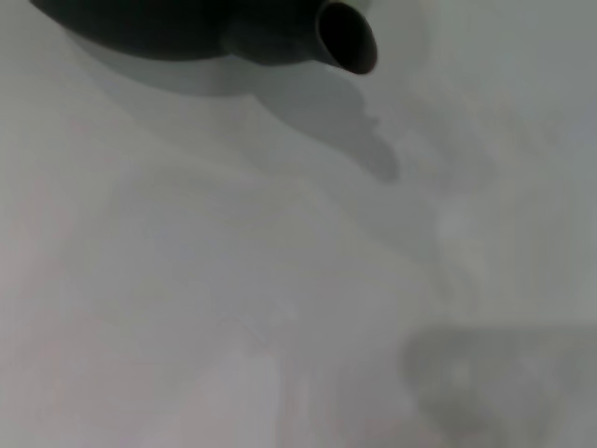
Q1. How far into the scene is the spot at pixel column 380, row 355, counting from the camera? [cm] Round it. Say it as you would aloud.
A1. twenty centimetres

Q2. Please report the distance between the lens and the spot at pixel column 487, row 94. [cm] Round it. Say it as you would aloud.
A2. twenty-three centimetres

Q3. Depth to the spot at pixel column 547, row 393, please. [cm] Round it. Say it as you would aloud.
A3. twenty centimetres

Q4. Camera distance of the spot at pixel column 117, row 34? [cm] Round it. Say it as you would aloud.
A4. eighteen centimetres

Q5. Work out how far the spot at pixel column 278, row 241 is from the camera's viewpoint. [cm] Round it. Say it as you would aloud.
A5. twenty centimetres

